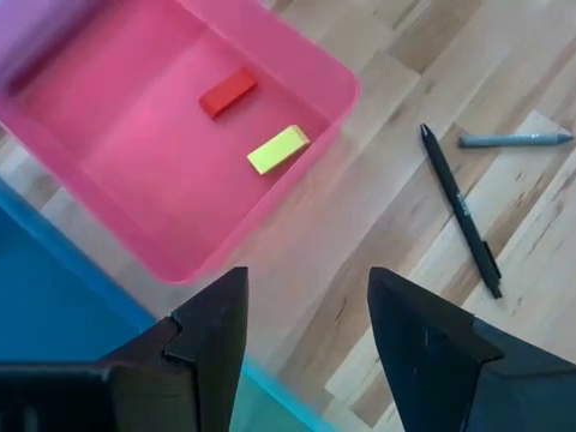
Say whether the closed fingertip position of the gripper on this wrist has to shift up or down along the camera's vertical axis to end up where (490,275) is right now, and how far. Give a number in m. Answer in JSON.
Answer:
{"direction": "down", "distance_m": 0.024}

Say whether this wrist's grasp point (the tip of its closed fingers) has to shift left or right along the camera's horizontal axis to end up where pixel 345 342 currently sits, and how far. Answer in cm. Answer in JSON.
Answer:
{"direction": "right", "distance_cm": 3.5}

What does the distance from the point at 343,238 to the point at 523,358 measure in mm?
246

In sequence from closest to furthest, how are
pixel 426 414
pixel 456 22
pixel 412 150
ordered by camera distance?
1. pixel 426 414
2. pixel 412 150
3. pixel 456 22

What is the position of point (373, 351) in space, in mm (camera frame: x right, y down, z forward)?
(64, 100, 288)

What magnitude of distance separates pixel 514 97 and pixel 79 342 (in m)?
0.40

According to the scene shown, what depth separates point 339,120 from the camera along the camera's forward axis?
0.850ft

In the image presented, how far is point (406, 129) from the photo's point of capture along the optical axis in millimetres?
325

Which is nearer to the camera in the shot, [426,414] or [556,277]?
[426,414]

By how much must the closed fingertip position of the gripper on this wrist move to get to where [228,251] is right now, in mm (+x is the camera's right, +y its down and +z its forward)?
(-53, 7, 183)

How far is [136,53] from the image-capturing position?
0.35 m

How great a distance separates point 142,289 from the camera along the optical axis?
30.4 centimetres

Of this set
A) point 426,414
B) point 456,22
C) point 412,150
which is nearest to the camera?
point 426,414

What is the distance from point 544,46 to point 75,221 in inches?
16.72

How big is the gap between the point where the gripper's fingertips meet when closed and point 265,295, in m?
0.20

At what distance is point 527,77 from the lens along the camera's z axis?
33.0 centimetres

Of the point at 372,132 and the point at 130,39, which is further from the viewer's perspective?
the point at 130,39

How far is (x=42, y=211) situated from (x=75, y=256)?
0.08 meters

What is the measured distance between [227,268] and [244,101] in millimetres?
143

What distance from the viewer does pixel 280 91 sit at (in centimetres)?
33.5

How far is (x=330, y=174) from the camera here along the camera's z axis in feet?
1.05

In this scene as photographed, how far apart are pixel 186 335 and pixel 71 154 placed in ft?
1.05

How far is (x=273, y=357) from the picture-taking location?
290 mm

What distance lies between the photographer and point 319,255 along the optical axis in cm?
30.5

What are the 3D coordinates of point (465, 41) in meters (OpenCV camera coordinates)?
(0.154, -0.152, 0.340)

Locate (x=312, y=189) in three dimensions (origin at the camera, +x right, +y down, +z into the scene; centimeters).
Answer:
(2.0, -2.2, 31.7)
